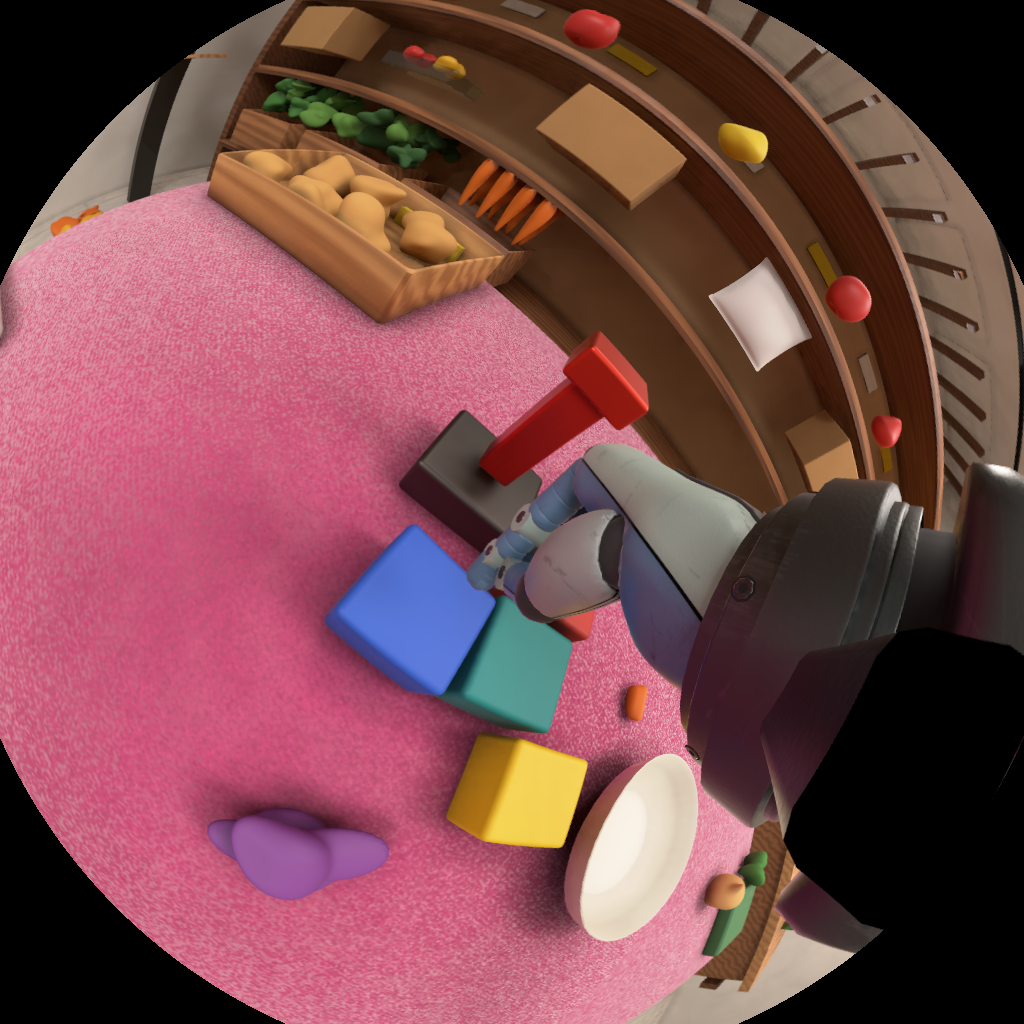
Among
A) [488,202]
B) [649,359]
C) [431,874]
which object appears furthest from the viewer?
[649,359]

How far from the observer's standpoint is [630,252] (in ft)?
3.996

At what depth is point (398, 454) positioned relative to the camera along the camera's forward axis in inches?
12.62

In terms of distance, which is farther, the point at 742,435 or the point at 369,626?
the point at 742,435

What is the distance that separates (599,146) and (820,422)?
1.421m

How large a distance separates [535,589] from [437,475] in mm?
204

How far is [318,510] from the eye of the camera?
9.69 inches

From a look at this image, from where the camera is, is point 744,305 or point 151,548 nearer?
point 151,548

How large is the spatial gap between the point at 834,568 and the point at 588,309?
1.849 m

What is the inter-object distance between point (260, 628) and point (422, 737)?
15.0cm

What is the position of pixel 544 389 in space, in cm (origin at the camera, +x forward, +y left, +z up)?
(57.0, -5.8, 21.7)

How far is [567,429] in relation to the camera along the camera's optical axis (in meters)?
0.245

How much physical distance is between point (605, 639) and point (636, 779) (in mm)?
200

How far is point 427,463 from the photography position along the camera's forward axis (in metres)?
0.276

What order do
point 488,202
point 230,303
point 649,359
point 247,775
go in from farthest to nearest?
1. point 649,359
2. point 488,202
3. point 230,303
4. point 247,775

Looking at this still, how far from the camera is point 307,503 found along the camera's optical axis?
0.793 ft

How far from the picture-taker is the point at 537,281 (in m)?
1.468

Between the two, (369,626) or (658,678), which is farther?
(658,678)

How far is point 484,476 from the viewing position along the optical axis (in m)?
0.313

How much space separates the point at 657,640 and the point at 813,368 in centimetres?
196.0

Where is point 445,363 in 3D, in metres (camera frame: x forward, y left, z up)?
(0.425, 0.091, 0.203)

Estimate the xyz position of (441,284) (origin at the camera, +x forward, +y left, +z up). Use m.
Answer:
(0.421, 0.106, 0.343)

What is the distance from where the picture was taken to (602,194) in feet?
3.418
